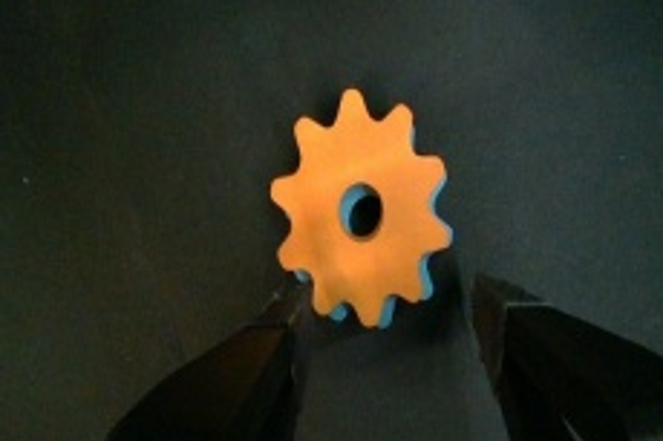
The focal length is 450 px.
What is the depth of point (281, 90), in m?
0.148
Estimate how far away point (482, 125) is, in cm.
15.3
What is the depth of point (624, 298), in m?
0.163
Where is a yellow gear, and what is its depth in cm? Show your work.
Location: (347, 165)
Opposite edges: (288, 215), (434, 201)
Size in the image = √((434 - 288)² + (215 - 201)²) = 147 px
True size ≈ 4.4 cm
Distance from the camera = focal length · true size / size in the image = 450 · 4.4 / 147 = 13.5 cm
